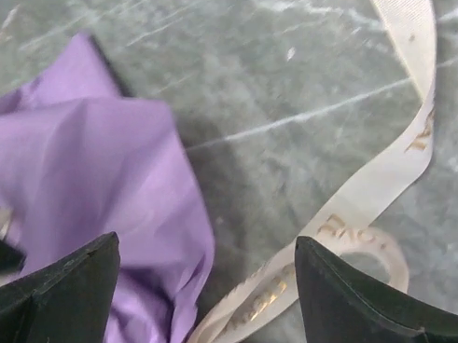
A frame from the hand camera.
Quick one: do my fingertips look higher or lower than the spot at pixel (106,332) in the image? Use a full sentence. In the image, the fingertips appear higher than the spot at pixel (106,332).
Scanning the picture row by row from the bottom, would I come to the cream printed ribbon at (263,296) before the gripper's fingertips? Yes.
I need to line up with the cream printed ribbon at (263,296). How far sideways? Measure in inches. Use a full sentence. The horizontal offset in the image from the tool tip to the cream printed ribbon at (263,296) is 1.3 in to the right.
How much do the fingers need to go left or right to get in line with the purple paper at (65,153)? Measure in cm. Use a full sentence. I need to move sideways to line up with the purple paper at (65,153), and the move is 8.3 cm to the left.
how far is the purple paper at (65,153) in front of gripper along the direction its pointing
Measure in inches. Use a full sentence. Only counting the approach direction, the purple paper at (65,153) is forward of the fingertip plane by 3.3 in.
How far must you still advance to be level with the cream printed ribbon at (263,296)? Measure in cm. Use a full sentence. Moving straight along its axis, the tool tip reaches the level of the cream printed ribbon at (263,296) after 3.3 cm.
